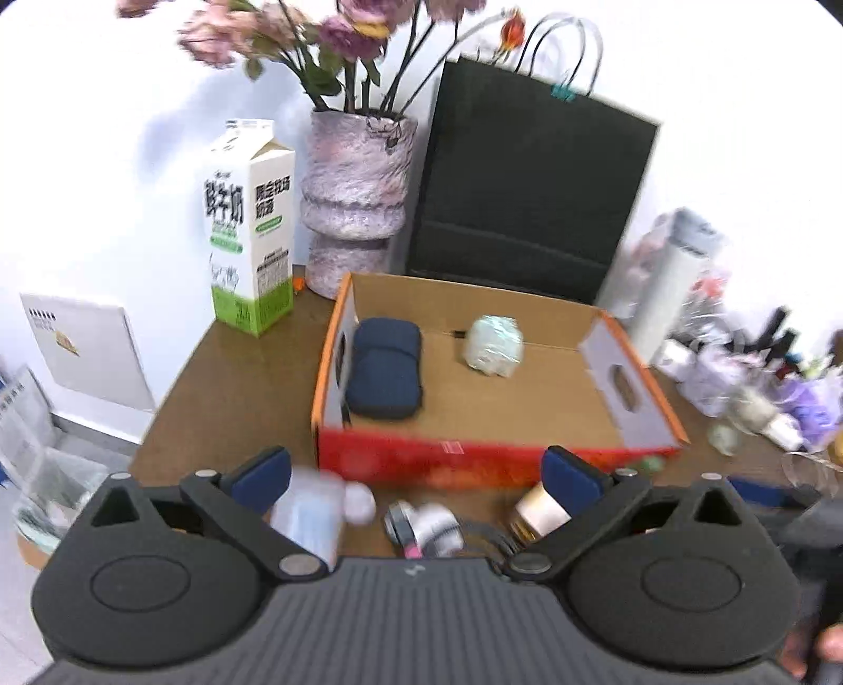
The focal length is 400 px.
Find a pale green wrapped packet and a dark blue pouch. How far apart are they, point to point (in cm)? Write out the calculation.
Pale green wrapped packet: at (495, 345), depth ~ 40.2 cm
Dark blue pouch: at (384, 370), depth ~ 36.6 cm
Difference across the image ~ 11.4 cm
Depth difference = 40.2 - 36.6 = 3.6 cm
Distance = sqrt(difference across the image**2 + depth difference**2) = sqrt(11.4**2 + 3.6**2) = 12.0 cm
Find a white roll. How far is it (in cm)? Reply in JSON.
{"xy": [428, 527], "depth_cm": 26.1}
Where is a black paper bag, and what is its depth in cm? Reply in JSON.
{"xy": [526, 180], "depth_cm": 40.5}
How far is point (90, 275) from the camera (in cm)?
59.5
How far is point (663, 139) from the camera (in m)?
0.435
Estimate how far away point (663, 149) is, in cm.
44.6
